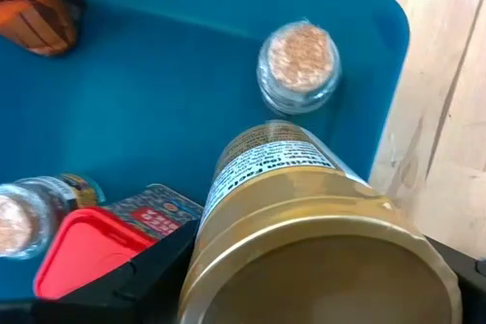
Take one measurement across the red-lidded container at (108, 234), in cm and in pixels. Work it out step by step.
True size ≈ 8.4 cm
Edges: (38, 271), (177, 194)
Size in the image = √((177 - 38)² + (271 - 194)²) = 159 px
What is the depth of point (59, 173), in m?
0.20
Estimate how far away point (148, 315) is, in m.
0.06
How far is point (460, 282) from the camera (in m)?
0.07
